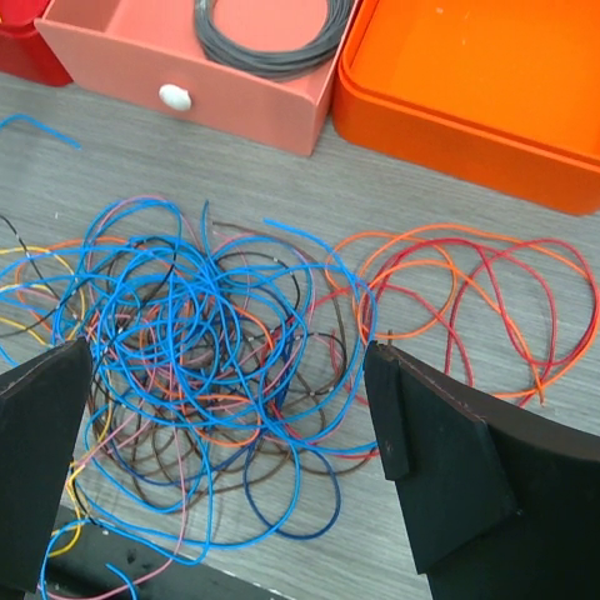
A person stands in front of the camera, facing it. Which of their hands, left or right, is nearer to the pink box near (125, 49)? right
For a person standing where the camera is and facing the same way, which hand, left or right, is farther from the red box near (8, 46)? right
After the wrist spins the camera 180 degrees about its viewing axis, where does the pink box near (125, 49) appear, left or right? right
